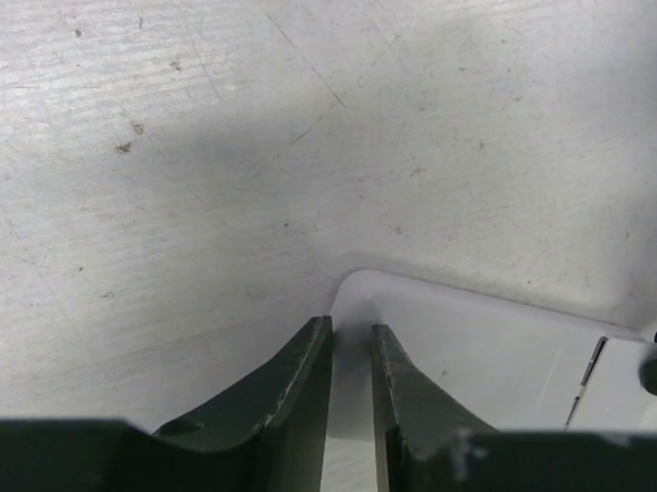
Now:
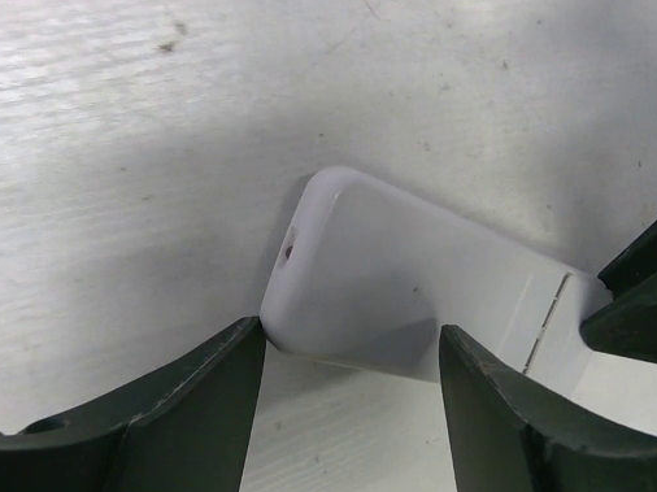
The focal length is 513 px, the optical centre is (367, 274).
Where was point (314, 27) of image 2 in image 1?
[278, 120]
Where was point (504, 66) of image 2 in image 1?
[480, 146]
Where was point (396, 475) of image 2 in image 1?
out of view
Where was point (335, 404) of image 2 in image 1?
hidden
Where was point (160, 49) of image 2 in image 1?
[116, 151]
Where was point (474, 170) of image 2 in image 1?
[449, 251]
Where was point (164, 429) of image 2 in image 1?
on the gripper
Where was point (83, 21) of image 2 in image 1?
[37, 127]
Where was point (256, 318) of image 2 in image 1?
on the gripper
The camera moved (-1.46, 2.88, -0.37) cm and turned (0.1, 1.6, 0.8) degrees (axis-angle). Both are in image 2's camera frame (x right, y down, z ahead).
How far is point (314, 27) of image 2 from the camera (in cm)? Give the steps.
Match in image 1: (278, 120)
Lens distortion: small
With the camera's turn undone = (278, 120) rotated by (-0.1, -1.6, -0.8) degrees = (261, 122)
Disparity in y = 122 − 27 = 95 px
Pixels from centre = 122 − 274 = -152 px
Depth = (focal length × move down − pixels from centre × move ahead) ÷ disparity = (513 × 2.88 − (-152) × (-0.37)) ÷ 95 = (1477.44 − 56.24) ÷ 95 = 1421.2 ÷ 95 = 15.0 cm
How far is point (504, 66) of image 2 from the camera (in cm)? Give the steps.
Match in image 1: (480, 146)
Lens distortion: small
With the camera's turn undone = (480, 146) rotated by (-0.1, -1.6, -0.8) degrees = (463, 146)
Disparity in y = 146 − 66 = 80 px
Pixels from centre = 146 − 274 = -128 px
Depth = (focal length × move down − pixels from centre × move ahead) ÷ disparity = (513 × 2.88 − (-128) × (-0.37)) ÷ 80 = (1477.44 − 47.36) ÷ 80 = 1430.08 ÷ 80 = 17.9 cm
